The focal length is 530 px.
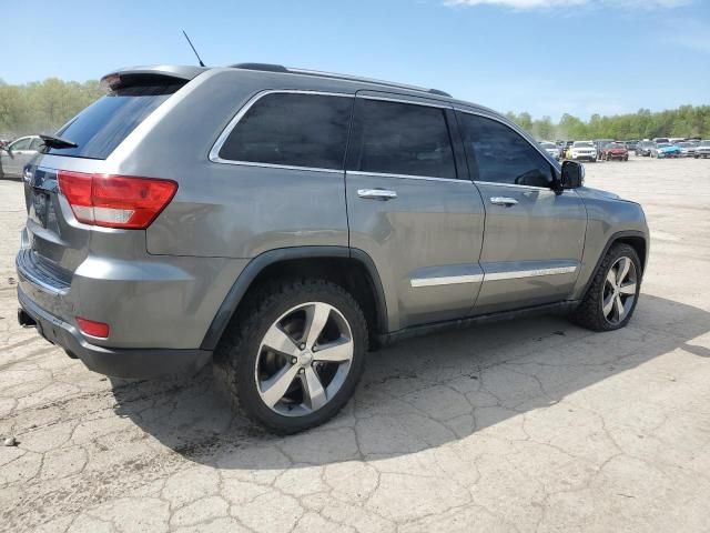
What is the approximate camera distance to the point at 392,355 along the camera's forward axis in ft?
13.2

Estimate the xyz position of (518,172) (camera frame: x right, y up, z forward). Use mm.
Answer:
(1173, 672, 3830)

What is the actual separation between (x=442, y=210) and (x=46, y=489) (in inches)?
97.3

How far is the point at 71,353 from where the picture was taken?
2.53 metres

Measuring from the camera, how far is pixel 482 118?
367 centimetres

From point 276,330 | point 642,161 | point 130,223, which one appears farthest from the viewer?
point 642,161

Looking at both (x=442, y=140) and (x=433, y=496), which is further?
(x=442, y=140)

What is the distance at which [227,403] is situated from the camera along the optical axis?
281 cm

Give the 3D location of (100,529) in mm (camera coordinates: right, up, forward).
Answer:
(-1011, -1041, 2121)

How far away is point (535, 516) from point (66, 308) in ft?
7.42

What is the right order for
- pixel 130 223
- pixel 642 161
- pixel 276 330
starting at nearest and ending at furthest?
pixel 130 223 → pixel 276 330 → pixel 642 161

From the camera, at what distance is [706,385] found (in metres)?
3.61

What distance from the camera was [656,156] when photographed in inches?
2446

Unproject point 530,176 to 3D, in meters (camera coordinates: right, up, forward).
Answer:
(1.28, 0.66, 3.90)

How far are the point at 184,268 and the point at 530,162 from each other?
8.80ft

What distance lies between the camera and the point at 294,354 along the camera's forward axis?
109 inches

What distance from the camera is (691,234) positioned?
10039mm

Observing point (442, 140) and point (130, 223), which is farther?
point (442, 140)

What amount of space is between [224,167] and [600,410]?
8.46ft

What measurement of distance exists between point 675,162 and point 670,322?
5084cm

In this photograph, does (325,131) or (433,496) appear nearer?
(433,496)

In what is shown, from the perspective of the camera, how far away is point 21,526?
2.13 m

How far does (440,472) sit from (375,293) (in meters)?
1.00
